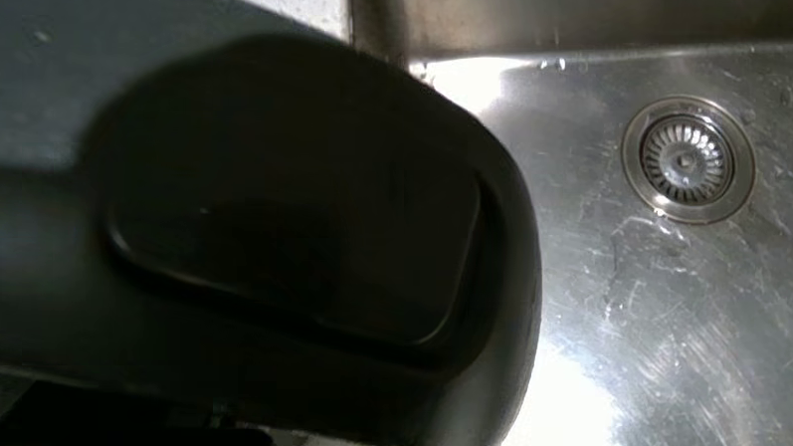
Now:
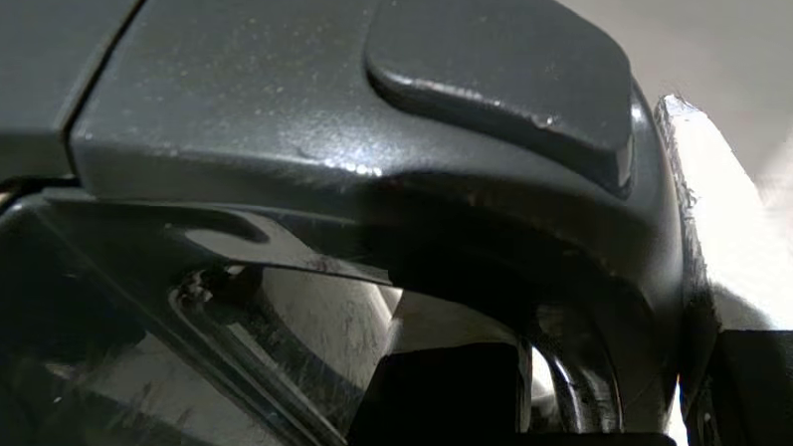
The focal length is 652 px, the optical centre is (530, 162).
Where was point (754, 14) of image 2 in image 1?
out of view
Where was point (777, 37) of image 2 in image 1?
out of view
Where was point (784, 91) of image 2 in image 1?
out of view
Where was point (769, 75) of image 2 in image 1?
out of view
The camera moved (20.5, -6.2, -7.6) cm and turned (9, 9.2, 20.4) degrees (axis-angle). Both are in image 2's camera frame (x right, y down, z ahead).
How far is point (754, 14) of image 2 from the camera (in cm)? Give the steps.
Same point in image 1: out of view, so can't triangulate
Depth ≈ 57.5 cm
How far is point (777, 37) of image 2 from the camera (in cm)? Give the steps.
Same point in image 1: out of view, so can't triangulate
Depth ≈ 56.1 cm
